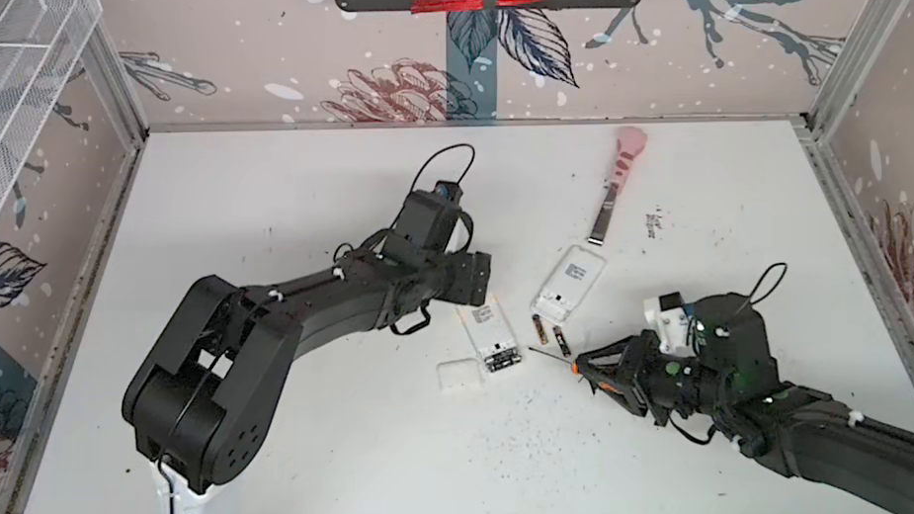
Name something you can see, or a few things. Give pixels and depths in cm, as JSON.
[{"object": "white battery cover", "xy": [462, 373], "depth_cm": 93.8}]
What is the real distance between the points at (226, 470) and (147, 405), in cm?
7.4
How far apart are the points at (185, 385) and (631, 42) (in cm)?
90.3
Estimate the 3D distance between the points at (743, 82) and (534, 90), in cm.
35.7
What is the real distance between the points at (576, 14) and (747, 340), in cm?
61.8
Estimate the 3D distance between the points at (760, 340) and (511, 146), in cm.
57.1
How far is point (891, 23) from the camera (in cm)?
108.7
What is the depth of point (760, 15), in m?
1.125
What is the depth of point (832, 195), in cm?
116.3
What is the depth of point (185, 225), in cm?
110.6
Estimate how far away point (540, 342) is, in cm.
96.6
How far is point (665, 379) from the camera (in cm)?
77.1
